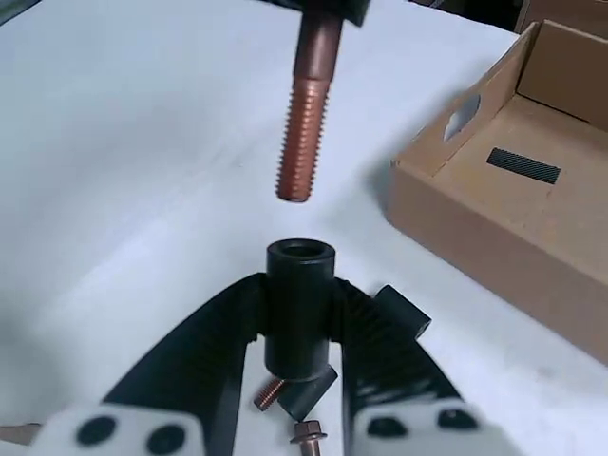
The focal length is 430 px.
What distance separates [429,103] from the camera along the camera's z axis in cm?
38.2

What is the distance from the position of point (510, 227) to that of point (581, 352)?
92 millimetres

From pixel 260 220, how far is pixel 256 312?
8.06 inches

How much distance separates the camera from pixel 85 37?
48.6 cm

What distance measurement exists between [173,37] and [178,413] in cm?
48.0

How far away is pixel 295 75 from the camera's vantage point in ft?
0.350

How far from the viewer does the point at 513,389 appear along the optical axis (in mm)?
245

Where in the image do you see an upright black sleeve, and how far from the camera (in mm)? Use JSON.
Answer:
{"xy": [299, 304], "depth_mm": 126}

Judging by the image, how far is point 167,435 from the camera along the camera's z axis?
0.073 metres

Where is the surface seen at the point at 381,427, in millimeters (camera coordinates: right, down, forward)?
(12, 36, 77)

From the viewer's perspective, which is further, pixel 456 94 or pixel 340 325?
pixel 456 94

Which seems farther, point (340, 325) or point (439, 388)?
point (340, 325)

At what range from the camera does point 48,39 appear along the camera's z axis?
1.613 feet

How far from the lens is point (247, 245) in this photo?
0.316 metres

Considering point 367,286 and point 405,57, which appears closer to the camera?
point 367,286

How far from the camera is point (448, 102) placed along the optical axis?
381 millimetres

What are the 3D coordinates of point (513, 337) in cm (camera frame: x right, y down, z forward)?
(12.1, 6.6, 26.1)

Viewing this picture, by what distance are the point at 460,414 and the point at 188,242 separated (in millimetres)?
272
